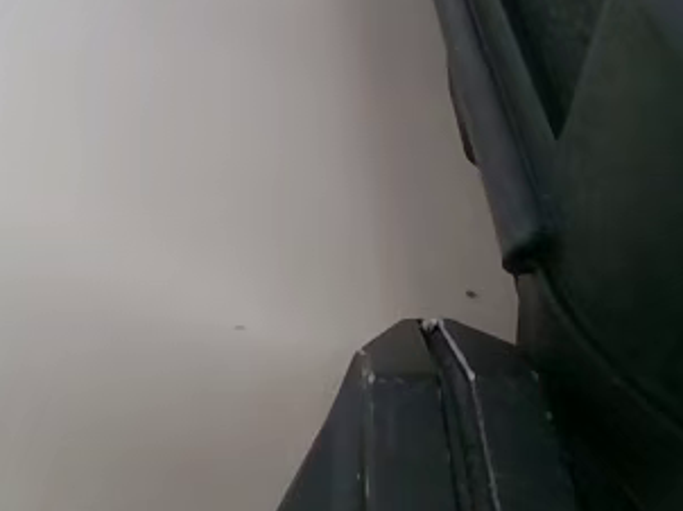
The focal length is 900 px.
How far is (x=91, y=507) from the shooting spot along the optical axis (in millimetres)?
96

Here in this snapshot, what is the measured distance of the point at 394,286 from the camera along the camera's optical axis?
114 mm

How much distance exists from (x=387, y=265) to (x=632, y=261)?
0.181ft

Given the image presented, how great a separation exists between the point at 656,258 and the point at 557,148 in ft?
0.06

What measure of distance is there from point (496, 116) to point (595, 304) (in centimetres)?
2.4

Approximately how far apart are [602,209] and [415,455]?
0.02 meters

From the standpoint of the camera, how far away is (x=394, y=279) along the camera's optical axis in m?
0.12

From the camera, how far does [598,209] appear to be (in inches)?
2.59

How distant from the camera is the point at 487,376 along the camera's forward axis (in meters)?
0.07

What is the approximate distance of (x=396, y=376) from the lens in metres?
0.07

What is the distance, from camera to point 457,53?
94mm

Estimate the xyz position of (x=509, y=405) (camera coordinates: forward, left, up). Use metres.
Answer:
(0.070, -0.013, -0.012)

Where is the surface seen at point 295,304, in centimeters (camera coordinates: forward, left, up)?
(11.3, 0.6, -0.6)

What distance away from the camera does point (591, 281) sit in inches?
2.65

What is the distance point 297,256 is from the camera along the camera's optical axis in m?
0.12

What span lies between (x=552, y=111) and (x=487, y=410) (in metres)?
0.03

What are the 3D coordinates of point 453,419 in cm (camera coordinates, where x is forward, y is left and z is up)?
(7.0, -0.9, -1.3)
